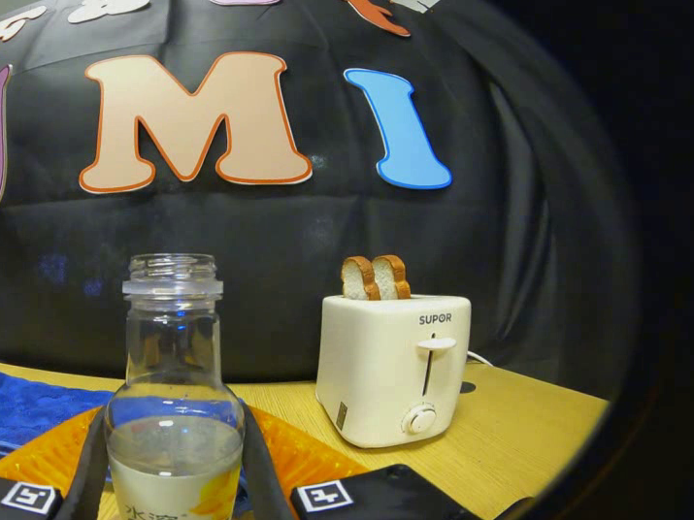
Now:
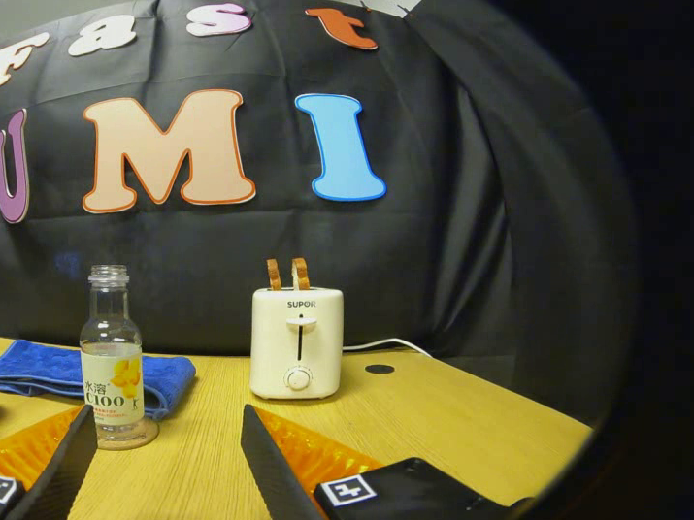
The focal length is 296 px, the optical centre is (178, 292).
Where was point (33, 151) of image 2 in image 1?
[16, 119]
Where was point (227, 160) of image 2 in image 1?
[275, 130]
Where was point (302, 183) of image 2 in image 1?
[364, 165]
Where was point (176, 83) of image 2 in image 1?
[201, 45]
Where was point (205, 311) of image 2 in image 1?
[246, 325]
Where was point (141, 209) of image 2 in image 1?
[160, 188]
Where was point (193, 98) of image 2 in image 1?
[226, 59]
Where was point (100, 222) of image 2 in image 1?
[102, 207]
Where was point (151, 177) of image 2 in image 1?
[176, 146]
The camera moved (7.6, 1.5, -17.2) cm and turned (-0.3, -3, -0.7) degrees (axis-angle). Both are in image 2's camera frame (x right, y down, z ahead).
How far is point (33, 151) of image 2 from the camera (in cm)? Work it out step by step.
In image 1: (16, 119)
Lens distortion: too large to triangulate
Depth by eye ≈ 60.4 cm
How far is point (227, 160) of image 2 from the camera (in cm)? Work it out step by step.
In image 1: (275, 130)
Lens distortion: too large to triangulate
Depth by eye ≈ 53.4 cm
